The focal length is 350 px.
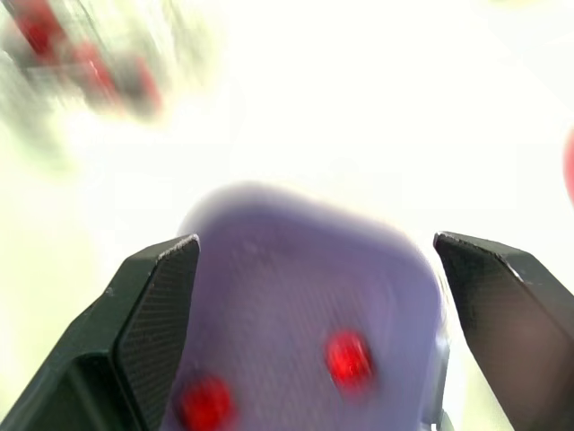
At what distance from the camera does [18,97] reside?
0.844 ft

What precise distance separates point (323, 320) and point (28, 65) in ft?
0.94

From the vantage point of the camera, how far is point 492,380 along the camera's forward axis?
7.4cm

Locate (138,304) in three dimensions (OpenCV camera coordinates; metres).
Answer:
(-0.026, 0.016, 0.061)

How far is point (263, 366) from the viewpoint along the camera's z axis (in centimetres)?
20.6

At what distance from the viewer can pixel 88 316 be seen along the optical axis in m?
0.06

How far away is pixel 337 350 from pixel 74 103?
0.25 metres

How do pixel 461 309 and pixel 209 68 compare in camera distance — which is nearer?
pixel 461 309

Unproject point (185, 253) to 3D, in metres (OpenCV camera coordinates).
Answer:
(-0.025, 0.009, 0.088)

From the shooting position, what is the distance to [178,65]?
0.907 ft

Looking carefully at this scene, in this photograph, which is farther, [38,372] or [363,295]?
[363,295]

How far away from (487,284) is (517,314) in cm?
1.0

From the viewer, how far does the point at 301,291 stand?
22.3 centimetres

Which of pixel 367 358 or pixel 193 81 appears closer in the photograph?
pixel 367 358

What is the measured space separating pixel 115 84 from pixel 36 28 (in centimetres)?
8.1

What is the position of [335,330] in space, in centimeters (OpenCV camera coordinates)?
(3.1, 7.1, 21.6)

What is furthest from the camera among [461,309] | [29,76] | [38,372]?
[29,76]

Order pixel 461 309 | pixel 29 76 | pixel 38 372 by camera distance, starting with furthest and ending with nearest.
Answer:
pixel 29 76 > pixel 461 309 > pixel 38 372

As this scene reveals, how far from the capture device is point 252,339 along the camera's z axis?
0.21 m

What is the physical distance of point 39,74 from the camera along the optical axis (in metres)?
0.26

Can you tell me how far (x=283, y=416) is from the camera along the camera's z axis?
196 millimetres

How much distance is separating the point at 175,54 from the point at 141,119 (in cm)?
6.3

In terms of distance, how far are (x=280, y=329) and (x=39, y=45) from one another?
28.0cm
